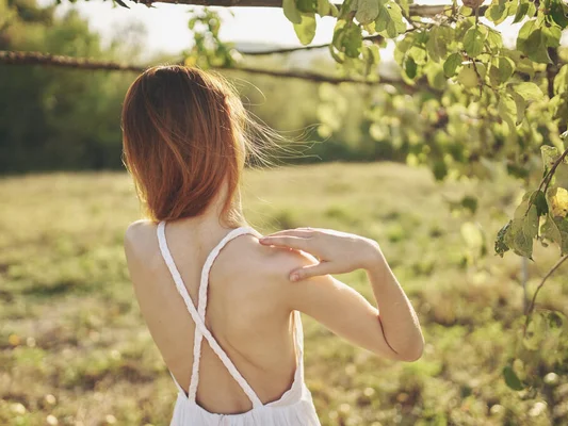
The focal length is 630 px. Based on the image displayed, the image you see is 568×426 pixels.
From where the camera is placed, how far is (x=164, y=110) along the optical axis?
1464mm

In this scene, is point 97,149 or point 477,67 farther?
point 97,149

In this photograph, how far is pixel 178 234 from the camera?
5.09 ft

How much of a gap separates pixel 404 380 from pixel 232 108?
9.89ft

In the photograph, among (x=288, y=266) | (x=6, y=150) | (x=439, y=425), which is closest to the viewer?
(x=288, y=266)

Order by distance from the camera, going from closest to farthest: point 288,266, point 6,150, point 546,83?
1. point 288,266
2. point 546,83
3. point 6,150

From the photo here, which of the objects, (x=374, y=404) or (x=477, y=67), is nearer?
(x=477, y=67)

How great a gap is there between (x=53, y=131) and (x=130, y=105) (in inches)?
1203

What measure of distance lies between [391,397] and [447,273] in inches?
125

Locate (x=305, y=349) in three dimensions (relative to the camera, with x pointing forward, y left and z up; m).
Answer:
(4.89, -0.16, -1.06)

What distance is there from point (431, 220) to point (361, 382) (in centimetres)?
623

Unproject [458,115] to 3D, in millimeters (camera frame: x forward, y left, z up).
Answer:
(2857, -788, 440)

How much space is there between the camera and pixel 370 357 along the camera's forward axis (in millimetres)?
4616

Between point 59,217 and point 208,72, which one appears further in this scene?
point 59,217

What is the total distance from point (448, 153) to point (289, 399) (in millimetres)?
1809

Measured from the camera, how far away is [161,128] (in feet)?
4.80

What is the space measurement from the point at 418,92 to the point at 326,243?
1979 millimetres

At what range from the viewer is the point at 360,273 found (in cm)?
741

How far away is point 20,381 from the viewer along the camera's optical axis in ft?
13.8

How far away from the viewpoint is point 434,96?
9.73 feet

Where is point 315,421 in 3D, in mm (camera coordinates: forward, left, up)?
(1695, -85, -557)

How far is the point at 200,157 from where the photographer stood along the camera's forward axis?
145 centimetres

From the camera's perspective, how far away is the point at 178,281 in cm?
151
